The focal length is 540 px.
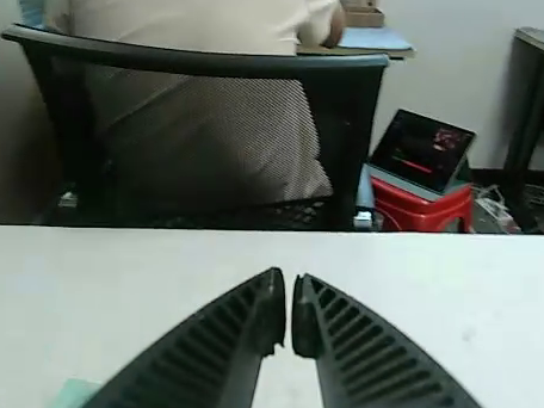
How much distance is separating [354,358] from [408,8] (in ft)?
6.724

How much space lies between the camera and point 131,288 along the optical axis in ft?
1.598

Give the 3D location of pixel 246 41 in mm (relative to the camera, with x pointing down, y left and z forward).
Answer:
(-243, 38, 807)

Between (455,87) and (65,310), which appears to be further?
(455,87)

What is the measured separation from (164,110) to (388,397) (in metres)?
0.714

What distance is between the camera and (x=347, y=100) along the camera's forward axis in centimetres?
72.8

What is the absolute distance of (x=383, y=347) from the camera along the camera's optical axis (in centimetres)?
10.1

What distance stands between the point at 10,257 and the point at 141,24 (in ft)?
1.304

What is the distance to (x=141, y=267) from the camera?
0.511 m

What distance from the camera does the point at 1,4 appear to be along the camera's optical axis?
1265mm

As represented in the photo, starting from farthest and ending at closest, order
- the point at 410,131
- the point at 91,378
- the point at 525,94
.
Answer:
the point at 525,94 > the point at 410,131 > the point at 91,378

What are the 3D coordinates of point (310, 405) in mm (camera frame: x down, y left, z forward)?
(142, -28, 386)

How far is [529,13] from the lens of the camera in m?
1.939

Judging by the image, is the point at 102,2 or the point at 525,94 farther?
the point at 525,94

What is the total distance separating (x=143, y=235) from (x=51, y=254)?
8.4cm

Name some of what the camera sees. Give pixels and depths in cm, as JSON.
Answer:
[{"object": "black chair", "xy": [198, 125], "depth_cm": 76.8}]

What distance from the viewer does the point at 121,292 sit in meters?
0.480

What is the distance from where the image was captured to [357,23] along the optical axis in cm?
182.7
